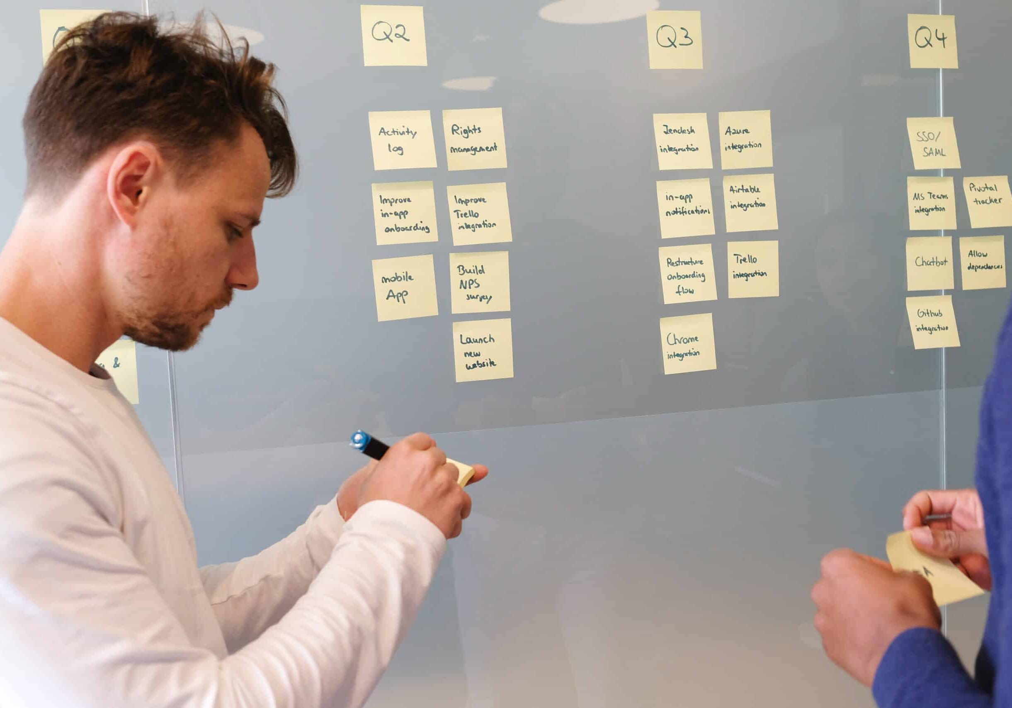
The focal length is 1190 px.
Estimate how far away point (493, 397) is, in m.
1.31
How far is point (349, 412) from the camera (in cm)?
127.2
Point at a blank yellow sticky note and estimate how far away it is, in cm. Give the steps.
Location: (930, 570)
Opposite edges: (886, 540), (974, 597)
Apparent size = √((974 − 886)² + (597 − 540)²) = 105 px
Real size ≈ 7.8 cm
Distance = focal length × real size ÷ apparent size = 1190 × 7.8 ÷ 105 = 88.4 cm
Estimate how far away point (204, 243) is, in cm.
87.9
